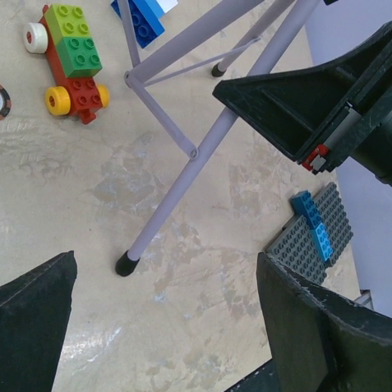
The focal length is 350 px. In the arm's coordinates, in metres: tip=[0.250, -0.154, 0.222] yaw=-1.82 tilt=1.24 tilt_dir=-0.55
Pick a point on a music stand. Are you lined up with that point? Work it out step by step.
Music stand: pixel (176, 185)
Where the gripper would land if lowered straight down: (6, 279)
Error right in the image ≈ 0.100 m
Error up in the image ≈ 0.082 m
Image right, in the arm's axes = (cos(yaw), sin(yaw)) = (cos(-1.82), sin(-1.82)) = (-0.247, -0.969)
Image up, in the arm's axes = (-sin(yaw), cos(yaw)) = (0.969, -0.247)
Move = error right × image right + error up × image up = 0.100 × (-0.247, -0.969) + 0.082 × (0.969, -0.247) = (0.055, -0.117) m
Goal = tip + move = (0.250, -0.154) + (0.055, -0.117) = (0.305, -0.271) m
Length of the move = √(0.055² + (-0.117)²) = 0.129 m
Lined up (within 0.02 m)? 0.129 ≥ 0.02, so no
